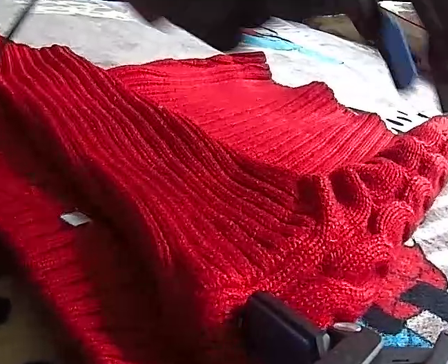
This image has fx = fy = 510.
Which is nearer to us in this shot, the red knitted sweater at (171, 158) or the surface at (239, 80)? Return JSON.
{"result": "red knitted sweater at (171, 158)"}
How much distance separates the camera from the surface at (433, 173)? (Unit: centimetres) Return JSON.
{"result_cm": 29.9}
Report the depth value at the surface at (100, 162). (Unit: centimetres) Return JSON.
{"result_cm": 21.0}
Let me know the depth of the surface at (151, 295). (Unit: centimetres) Return JSON.
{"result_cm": 16.4}
Between the surface at (67, 69) and the surface at (396, 272), which is at greater depth? Return JSON.
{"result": "surface at (67, 69)"}
Depth reading at the surface at (59, 154)? (Unit: centimetres) Return JSON.
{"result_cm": 21.5}
